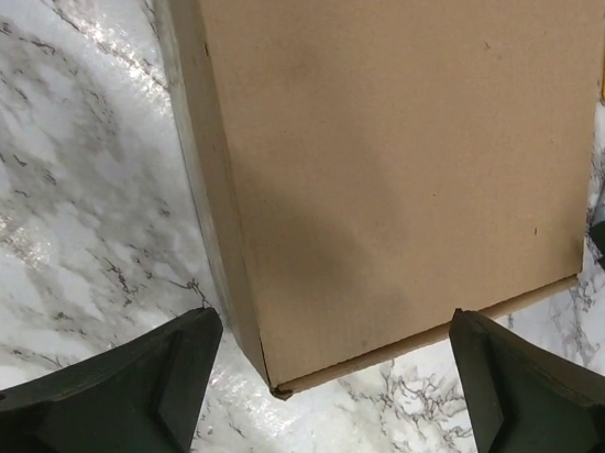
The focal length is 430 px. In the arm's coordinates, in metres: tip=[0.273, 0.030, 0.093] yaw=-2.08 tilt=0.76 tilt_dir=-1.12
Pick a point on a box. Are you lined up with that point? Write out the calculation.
Box: at (394, 161)
Going straight down, the gripper lands at: (312, 302)
Offset right in the picture ≈ 0.035 m
Offset up in the picture ≈ 0.052 m
Picture right, in the arm's axes = (cos(yaw), sin(yaw)) = (cos(-2.08), sin(-2.08)) = (-0.487, -0.873)
Picture up, in the arm's axes = (-sin(yaw), cos(yaw)) = (0.873, -0.487)
Move = offset right × picture right + offset up × picture up = 0.035 × (-0.487, -0.873) + 0.052 × (0.873, -0.487) = (0.028, -0.056) m
New position = tip + move = (0.273, 0.030) + (0.028, -0.056) = (0.301, -0.026) m
Length of the move = √(0.028² + (-0.056)²) = 0.063 m
Lined up (within 0.02 m)? 0.063 ≥ 0.02, so no
